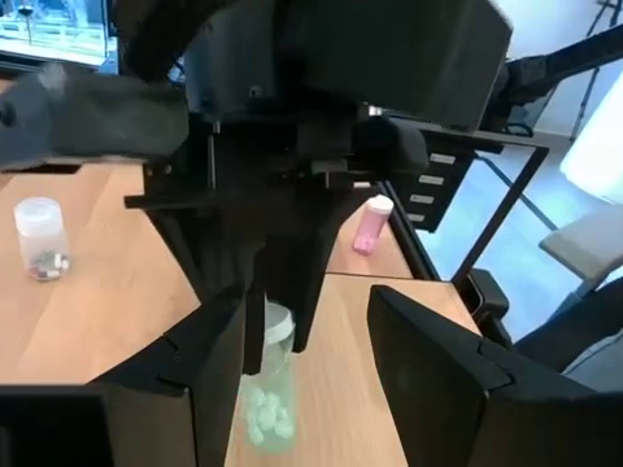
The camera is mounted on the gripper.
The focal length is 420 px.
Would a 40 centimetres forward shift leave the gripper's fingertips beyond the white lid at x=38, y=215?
yes
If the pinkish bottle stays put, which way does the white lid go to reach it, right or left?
right
